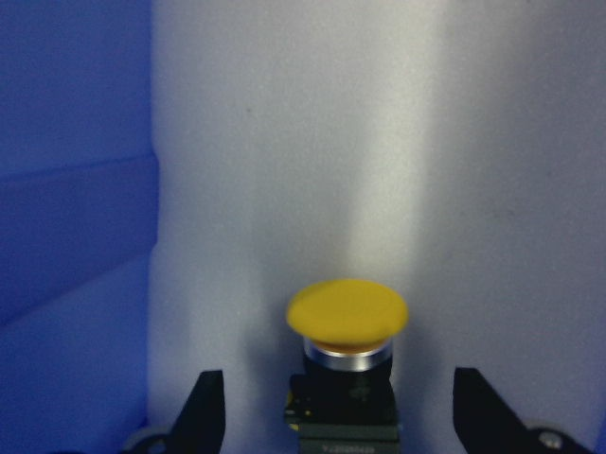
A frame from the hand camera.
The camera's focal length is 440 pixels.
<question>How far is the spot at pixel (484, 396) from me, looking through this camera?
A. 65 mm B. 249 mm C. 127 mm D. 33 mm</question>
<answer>C</answer>
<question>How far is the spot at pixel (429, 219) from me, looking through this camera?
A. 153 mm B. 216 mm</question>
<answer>A</answer>
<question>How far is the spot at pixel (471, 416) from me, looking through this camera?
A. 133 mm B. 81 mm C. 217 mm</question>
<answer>A</answer>
